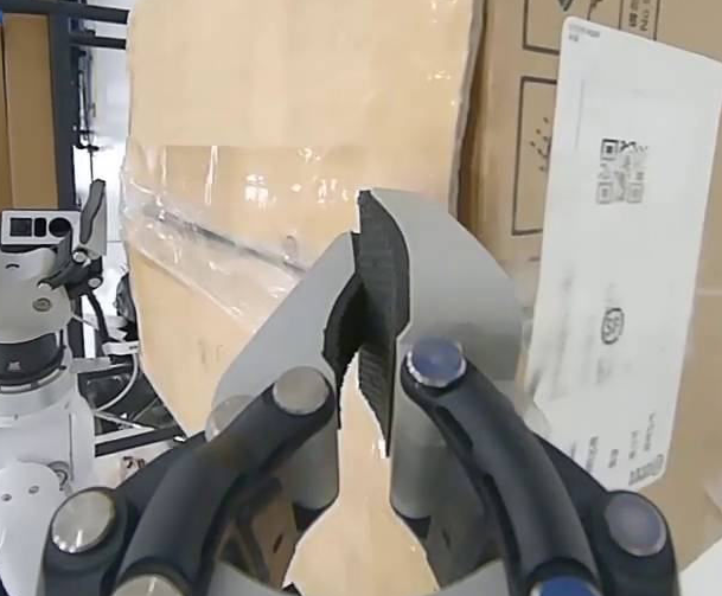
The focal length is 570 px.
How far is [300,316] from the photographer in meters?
0.093

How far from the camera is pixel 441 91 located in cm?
12.8

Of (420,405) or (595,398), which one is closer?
(420,405)

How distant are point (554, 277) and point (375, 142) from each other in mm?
59

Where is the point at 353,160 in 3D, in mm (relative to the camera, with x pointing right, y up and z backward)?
(-3, 36, -156)

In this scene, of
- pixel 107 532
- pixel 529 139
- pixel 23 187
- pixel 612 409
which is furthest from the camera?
pixel 23 187

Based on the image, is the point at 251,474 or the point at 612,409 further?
the point at 612,409

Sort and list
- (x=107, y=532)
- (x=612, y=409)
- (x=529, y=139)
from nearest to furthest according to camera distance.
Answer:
(x=107, y=532), (x=529, y=139), (x=612, y=409)

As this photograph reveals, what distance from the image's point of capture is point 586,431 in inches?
6.98

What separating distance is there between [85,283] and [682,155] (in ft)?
1.291

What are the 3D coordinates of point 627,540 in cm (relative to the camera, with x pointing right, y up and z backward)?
(2.9, -2.7, -6.6)

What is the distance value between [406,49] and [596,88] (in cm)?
5.1

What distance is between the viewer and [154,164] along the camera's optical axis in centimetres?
33.1

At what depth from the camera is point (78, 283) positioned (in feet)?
1.380

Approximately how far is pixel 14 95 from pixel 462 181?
90.0cm

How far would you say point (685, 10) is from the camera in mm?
148

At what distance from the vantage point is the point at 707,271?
7.37 inches

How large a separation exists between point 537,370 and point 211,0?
19.8 cm

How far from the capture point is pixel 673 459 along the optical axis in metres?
0.207

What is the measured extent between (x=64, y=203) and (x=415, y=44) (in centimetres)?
85.9

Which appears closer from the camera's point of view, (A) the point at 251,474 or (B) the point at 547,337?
(A) the point at 251,474

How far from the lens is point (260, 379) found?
3.30 inches

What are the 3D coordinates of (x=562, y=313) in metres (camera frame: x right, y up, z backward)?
(0.054, -0.006, -0.157)
